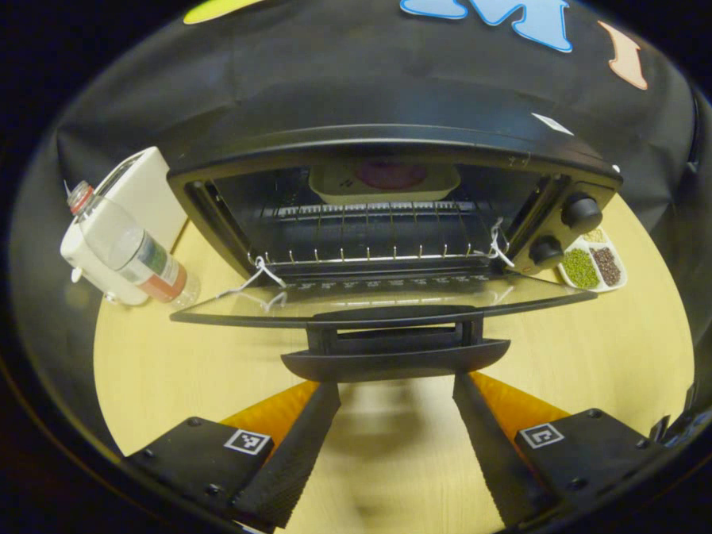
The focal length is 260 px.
far object the spot at pixel (464, 357) vs the spot at pixel (205, 340): spot at pixel (205, 340)
camera-to-spot at pixel (285, 405) distance (inches): 4.1
the spot at pixel (346, 438)/the spot at pixel (394, 359) farther from lens: spot at pixel (346, 438)
the spot at pixel (529, 328) observed depth (inches): 8.8
viewer distance to the spot at pixel (509, 366) (inches): 8.1
measured distance the spot at pixel (509, 366) to the spot at pixel (464, 357) (inches): 6.3
